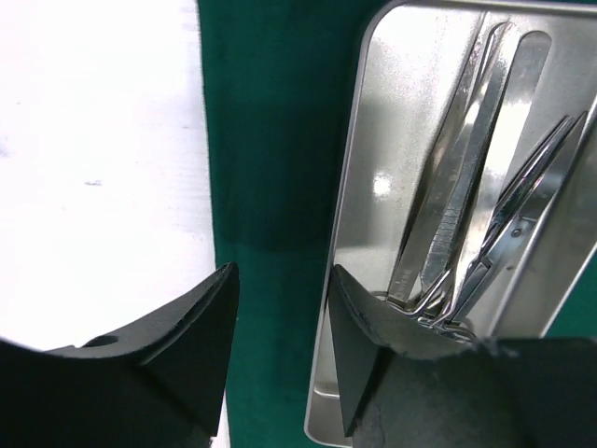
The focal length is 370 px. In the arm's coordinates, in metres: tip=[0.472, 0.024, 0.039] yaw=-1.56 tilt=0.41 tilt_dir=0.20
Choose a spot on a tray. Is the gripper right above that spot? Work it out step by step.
Tray: pixel (391, 112)
Where the gripper would land: (288, 249)
Error right in the picture ≈ 0.039 m
Error up in the picture ≈ 0.060 m
Picture right, in the arm's axes = (cos(yaw), sin(yaw)) = (cos(-1.56), sin(-1.56)) = (0.011, -1.000)
Picture up, in the arm's axes = (-sin(yaw), cos(yaw)) = (1.000, 0.011)
Move = error right * picture right + error up * picture up = 0.039 * (0.011, -1.000) + 0.060 * (1.000, 0.011) = (0.060, -0.038) m
Target = tip + move = (0.472, 0.024) + (0.060, -0.038) = (0.532, -0.014) m
Length of the move = sqrt(0.060^2 + (-0.038)^2) = 0.071 m
Lined up (within 0.02 m)? 0.071 >= 0.02, so no
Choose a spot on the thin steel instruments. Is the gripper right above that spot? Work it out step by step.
Thin steel instruments: pixel (466, 187)
Where the gripper would land: (288, 249)
Error right in the picture ≈ 0.069 m
Error up in the picture ≈ 0.033 m
Picture right, in the arm's axes = (cos(yaw), sin(yaw)) = (cos(-1.56), sin(-1.56)) = (0.011, -1.000)
Picture up, in the arm's axes = (-sin(yaw), cos(yaw)) = (1.000, 0.011)
Move = error right * picture right + error up * picture up = 0.069 * (0.011, -1.000) + 0.033 * (1.000, 0.011) = (0.034, -0.069) m
Target = tip + move = (0.472, 0.024) + (0.034, -0.069) = (0.506, -0.045) m
Length of the move = sqrt(0.034^2 + (-0.069)^2) = 0.077 m
Lined up (within 0.02 m)? 0.077 >= 0.02, so no
